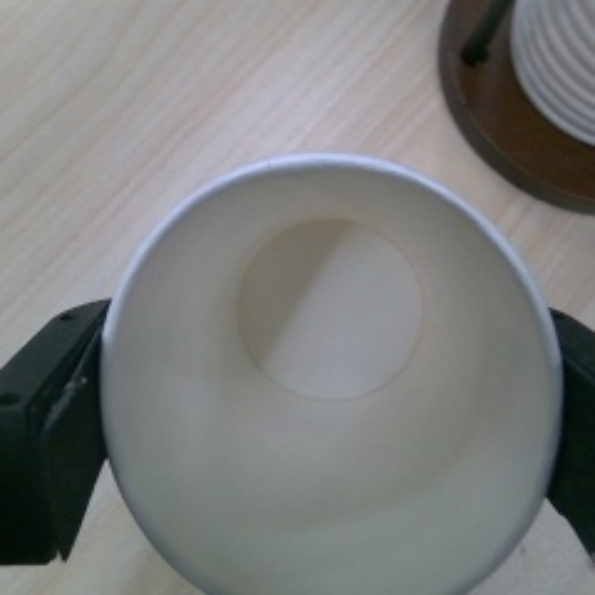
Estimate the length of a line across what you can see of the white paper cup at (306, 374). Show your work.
Actual span ≈ 6.7 cm
Endpoints: (102, 374), (559, 374)
Apparent span = 559 − 102 = 457 px
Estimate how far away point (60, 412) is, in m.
0.070
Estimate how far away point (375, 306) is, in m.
0.120
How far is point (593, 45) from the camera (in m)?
0.133
